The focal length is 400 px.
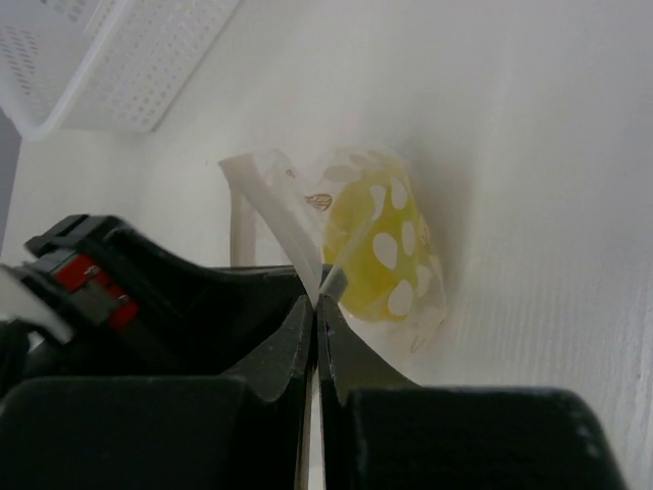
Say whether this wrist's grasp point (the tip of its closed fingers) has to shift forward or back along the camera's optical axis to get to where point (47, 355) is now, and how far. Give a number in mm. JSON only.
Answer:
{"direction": "back", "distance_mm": 58}

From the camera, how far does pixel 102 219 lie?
0.352ft

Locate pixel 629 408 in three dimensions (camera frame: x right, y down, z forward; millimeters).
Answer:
(154, 82, 202)

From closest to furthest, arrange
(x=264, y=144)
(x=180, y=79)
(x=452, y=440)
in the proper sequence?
1. (x=452, y=440)
2. (x=264, y=144)
3. (x=180, y=79)

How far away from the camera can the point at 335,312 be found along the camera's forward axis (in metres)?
0.126

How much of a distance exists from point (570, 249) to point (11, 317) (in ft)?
0.801

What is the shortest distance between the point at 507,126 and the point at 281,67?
0.617ft

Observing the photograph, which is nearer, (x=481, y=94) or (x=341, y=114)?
(x=481, y=94)

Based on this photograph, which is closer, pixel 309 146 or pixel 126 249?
pixel 126 249

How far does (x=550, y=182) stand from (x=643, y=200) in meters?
0.045

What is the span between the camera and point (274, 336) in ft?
0.340

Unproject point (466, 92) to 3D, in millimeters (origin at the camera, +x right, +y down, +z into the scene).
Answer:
(90, -100, 255)

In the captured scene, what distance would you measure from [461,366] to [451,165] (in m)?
0.126

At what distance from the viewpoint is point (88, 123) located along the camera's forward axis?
32.7cm

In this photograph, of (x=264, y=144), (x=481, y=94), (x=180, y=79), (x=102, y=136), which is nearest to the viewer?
(x=481, y=94)

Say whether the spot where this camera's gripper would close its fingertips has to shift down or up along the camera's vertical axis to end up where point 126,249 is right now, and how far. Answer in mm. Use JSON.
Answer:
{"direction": "up", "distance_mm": 20}

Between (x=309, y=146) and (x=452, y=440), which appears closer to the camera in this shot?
(x=452, y=440)

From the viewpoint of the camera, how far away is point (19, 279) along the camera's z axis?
86 mm

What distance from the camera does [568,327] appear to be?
0.217 metres

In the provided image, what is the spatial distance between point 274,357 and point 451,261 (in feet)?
0.608

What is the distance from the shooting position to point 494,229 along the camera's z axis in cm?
24.0

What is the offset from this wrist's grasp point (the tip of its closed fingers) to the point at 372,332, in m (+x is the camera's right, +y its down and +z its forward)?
(0.034, 0.034, 0.111)

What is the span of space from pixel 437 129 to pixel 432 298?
0.363 feet

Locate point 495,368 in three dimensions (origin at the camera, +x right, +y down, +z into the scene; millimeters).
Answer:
(99, 70, 233)

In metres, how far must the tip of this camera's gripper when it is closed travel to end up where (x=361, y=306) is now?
0.089

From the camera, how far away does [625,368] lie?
204 mm

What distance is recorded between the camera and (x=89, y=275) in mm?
95
